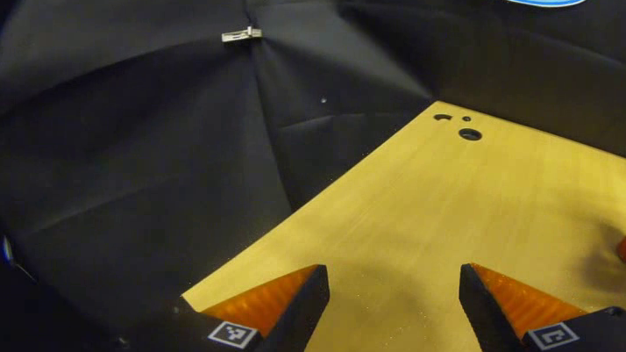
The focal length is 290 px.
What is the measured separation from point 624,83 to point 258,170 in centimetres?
91.9

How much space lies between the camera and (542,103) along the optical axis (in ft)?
1.47

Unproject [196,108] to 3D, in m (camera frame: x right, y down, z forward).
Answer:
(-0.274, -0.161, 0.590)

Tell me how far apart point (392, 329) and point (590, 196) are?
458 mm

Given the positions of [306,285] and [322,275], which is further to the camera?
[322,275]

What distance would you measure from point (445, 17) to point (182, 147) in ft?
2.19

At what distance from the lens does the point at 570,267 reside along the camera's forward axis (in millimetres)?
250

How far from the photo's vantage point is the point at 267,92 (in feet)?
2.24

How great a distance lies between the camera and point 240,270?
34.2 centimetres

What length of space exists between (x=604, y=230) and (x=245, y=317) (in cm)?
52.8

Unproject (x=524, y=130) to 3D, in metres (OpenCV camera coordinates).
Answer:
(0.515, -0.120, 0.538)

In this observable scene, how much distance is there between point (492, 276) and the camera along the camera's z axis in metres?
0.11

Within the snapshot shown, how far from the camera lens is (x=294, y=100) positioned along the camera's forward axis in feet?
2.35

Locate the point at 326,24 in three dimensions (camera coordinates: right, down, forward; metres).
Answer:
(0.012, -0.427, 0.612)

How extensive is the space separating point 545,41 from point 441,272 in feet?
1.71

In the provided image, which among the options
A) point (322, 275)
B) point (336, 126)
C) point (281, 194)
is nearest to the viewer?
point (322, 275)

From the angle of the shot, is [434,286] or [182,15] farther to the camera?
[182,15]

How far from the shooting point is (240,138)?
2.278 ft

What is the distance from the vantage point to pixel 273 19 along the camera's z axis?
580 mm

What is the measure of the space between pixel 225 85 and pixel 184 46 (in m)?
0.15

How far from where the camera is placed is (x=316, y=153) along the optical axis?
31.52 inches

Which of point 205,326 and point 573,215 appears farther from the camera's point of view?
point 573,215

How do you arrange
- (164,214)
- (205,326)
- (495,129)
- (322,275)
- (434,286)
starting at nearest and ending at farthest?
(205,326) < (322,275) < (434,286) < (495,129) < (164,214)
